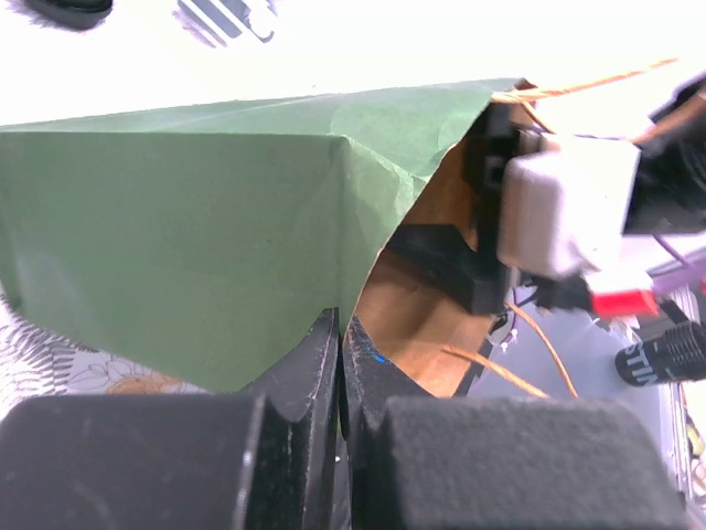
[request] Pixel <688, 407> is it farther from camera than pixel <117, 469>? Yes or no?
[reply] Yes
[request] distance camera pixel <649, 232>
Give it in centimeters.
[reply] 23.8 centimetres
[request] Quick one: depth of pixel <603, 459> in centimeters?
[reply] 3.0 centimetres
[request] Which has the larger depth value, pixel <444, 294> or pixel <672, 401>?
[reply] Pixel <672, 401>
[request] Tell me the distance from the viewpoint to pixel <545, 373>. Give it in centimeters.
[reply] 61.0 centimetres
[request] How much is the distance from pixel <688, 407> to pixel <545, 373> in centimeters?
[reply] 46.8 centimetres
